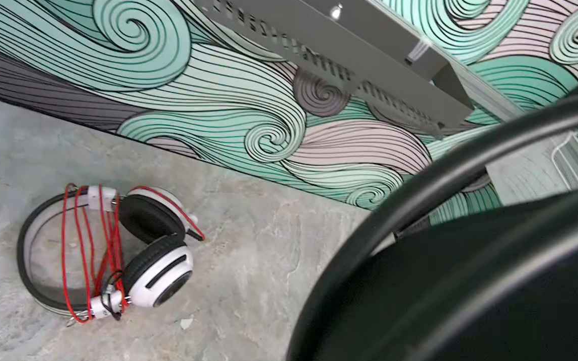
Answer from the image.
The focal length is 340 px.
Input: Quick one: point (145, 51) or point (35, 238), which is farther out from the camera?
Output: Point (145, 51) lies farther out.
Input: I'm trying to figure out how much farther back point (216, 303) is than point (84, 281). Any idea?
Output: Something like 8.1 cm.
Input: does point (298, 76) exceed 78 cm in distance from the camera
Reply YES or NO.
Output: NO
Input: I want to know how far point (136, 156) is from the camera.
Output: Roughly 61.9 cm from the viewpoint.
